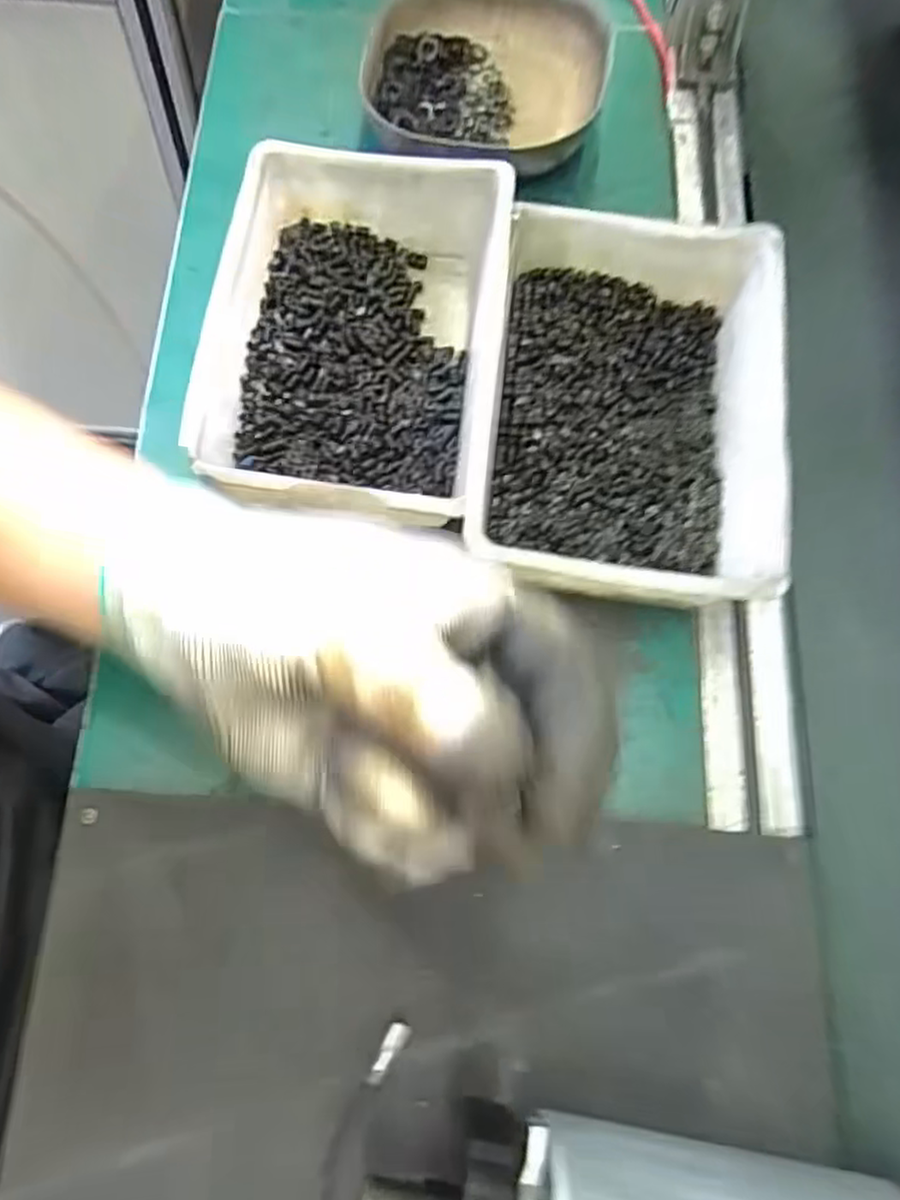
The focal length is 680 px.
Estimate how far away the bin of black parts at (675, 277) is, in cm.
34.0
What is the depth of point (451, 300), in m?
0.329
